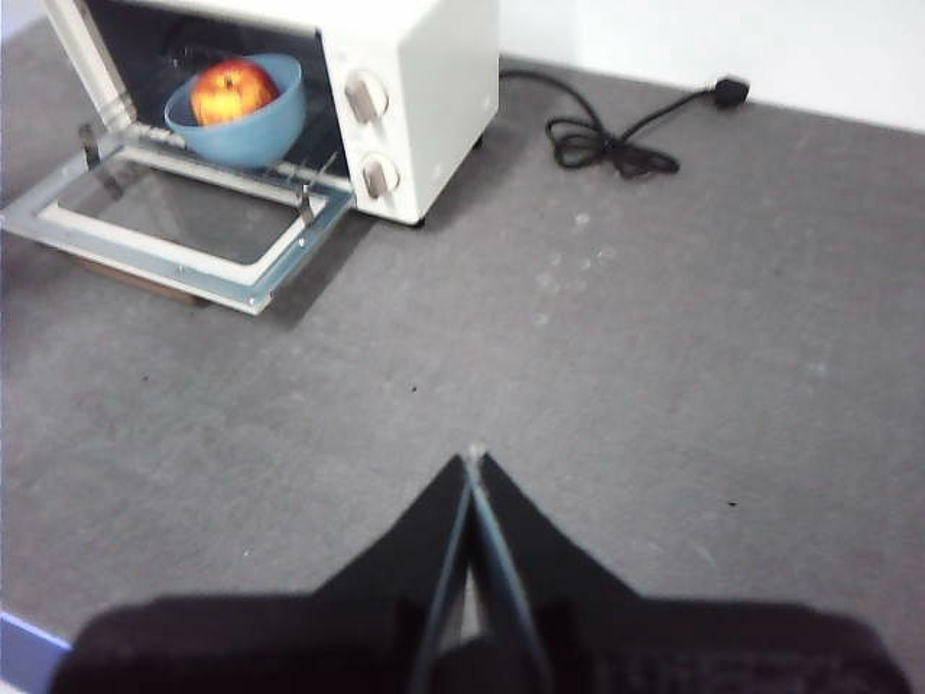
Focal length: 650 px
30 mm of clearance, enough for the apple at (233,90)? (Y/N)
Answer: N
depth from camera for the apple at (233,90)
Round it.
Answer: Its depth is about 53 cm.
